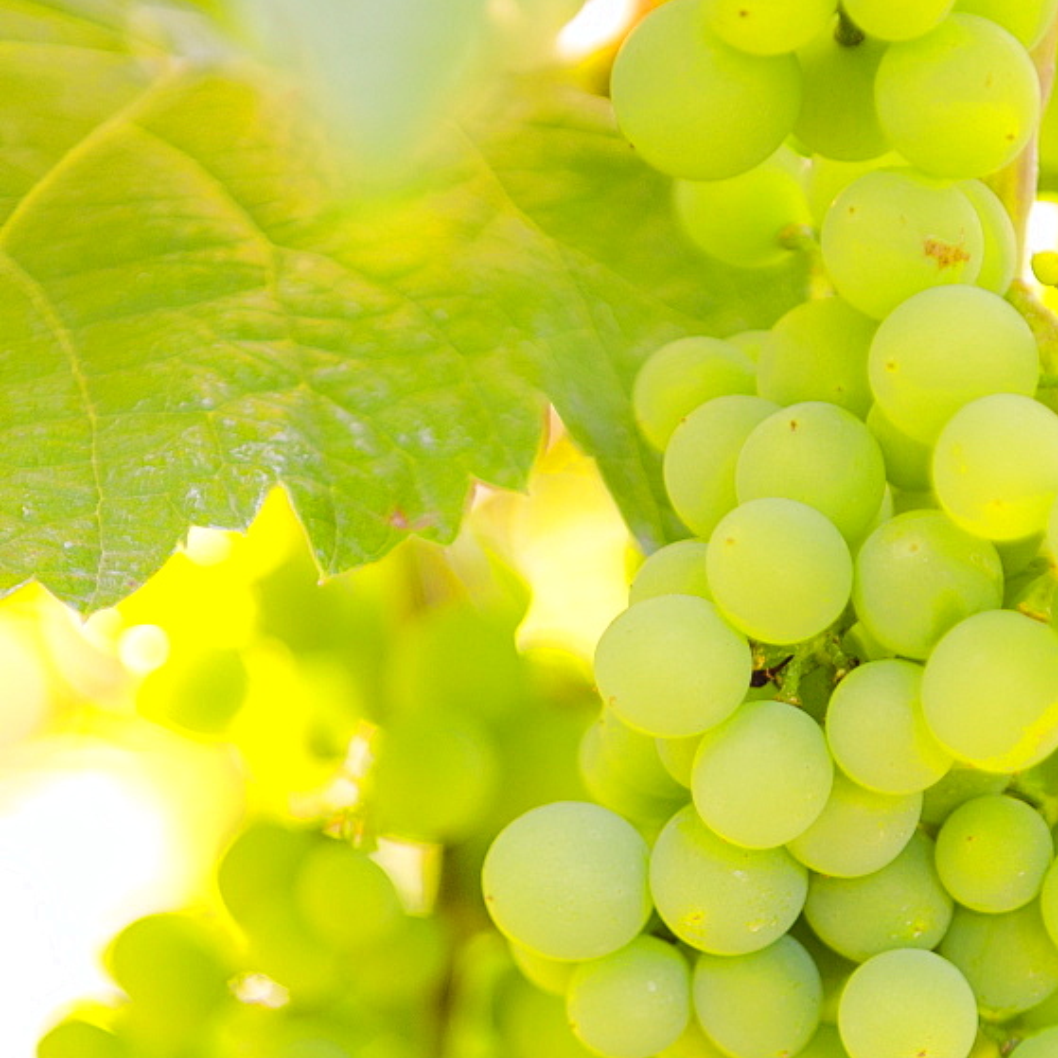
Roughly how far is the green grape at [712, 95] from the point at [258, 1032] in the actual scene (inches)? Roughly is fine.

4

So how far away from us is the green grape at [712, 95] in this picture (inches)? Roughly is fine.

8

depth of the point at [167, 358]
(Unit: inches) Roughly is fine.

10

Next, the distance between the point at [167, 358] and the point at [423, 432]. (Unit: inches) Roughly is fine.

1

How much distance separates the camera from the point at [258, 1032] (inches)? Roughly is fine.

11

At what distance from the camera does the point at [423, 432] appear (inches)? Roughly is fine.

10

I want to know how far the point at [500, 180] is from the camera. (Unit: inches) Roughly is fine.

10

